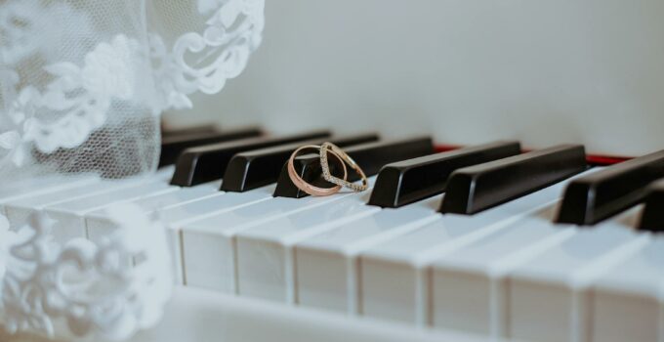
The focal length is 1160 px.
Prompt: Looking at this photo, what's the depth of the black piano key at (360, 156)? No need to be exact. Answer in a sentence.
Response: The camera is separated from the black piano key at (360, 156) by 47 cm.

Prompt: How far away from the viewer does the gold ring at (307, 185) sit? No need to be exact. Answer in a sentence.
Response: From the lens, the gold ring at (307, 185) is about 43 cm away.

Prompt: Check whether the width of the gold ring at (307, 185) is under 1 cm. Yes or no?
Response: no

